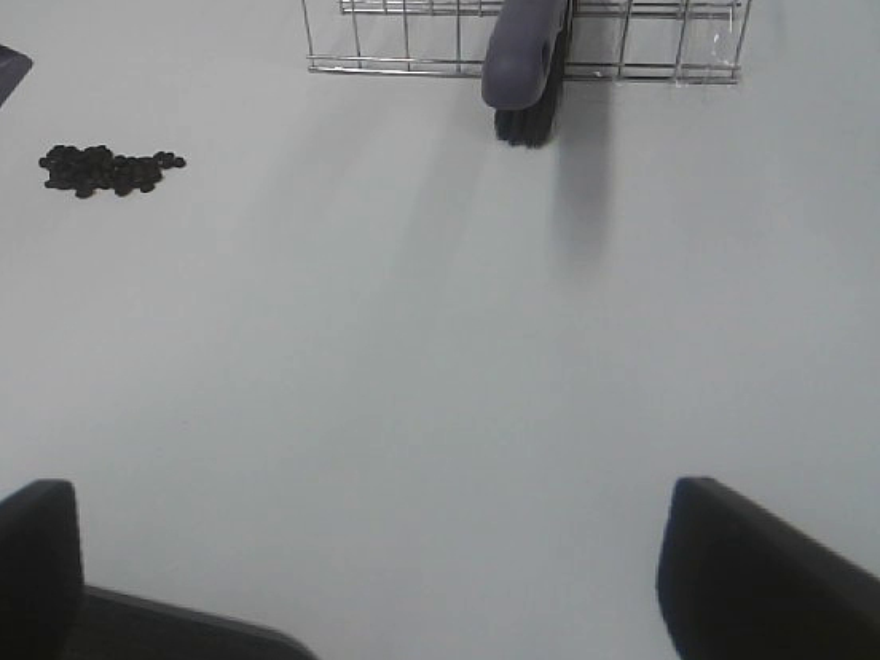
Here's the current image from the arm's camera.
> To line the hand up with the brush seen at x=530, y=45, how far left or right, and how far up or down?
0.08 m right / 0.06 m up
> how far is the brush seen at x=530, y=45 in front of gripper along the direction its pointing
Approx. 0.27 m
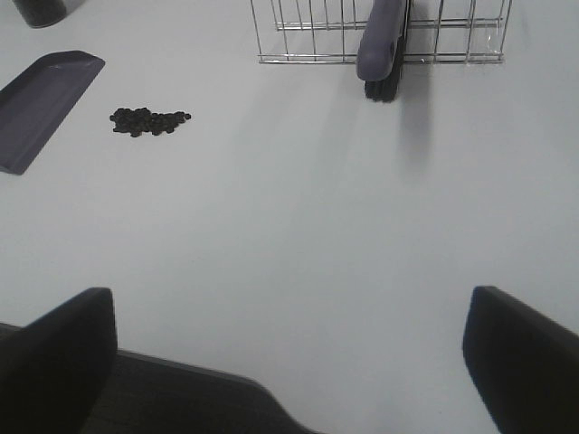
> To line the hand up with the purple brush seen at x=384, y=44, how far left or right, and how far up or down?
0.08 m right / 0.06 m up
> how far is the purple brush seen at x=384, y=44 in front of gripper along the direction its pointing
Approx. 0.27 m
